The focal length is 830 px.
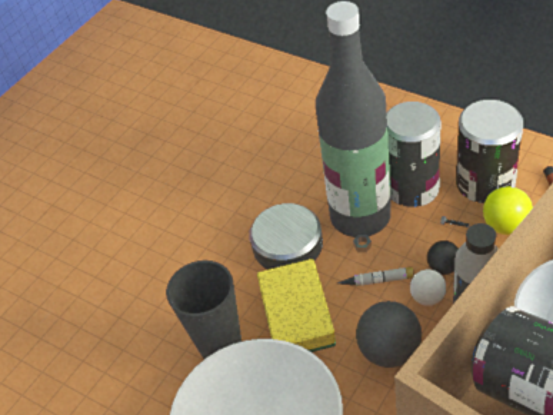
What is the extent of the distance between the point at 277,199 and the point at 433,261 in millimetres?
230

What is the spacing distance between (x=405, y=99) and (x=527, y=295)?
45.1 cm

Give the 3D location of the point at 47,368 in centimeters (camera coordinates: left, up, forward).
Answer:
(25.2, -17.8, 93.3)

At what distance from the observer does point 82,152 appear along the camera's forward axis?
1.153 metres

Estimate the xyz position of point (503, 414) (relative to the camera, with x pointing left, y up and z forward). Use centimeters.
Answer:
(-22.9, -20.9, 81.6)

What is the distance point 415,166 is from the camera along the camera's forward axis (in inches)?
37.43

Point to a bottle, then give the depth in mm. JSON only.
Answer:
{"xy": [353, 132], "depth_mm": 859}

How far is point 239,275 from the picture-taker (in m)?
0.980

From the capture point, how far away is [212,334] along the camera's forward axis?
0.849 metres

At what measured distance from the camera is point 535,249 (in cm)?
79.6

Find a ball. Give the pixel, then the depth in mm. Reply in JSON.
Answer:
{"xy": [442, 256], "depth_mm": 912}

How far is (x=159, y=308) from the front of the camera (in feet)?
3.166

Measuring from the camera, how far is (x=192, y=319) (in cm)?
82.3

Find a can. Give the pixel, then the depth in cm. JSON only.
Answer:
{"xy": [286, 235], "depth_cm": 96.4}

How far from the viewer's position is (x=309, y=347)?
88.8 centimetres
